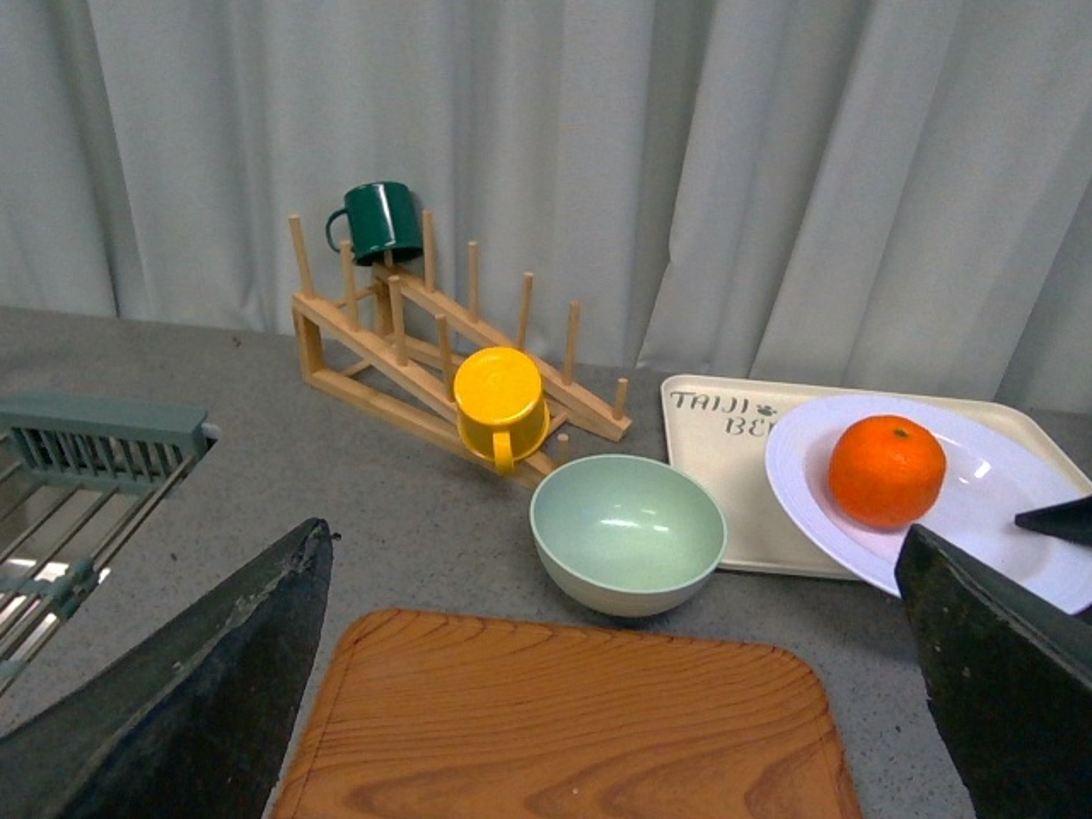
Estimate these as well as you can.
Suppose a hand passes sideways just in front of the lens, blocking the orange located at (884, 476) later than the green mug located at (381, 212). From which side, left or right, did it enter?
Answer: Left
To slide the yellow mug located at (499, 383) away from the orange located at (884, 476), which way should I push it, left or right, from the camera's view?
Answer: Left
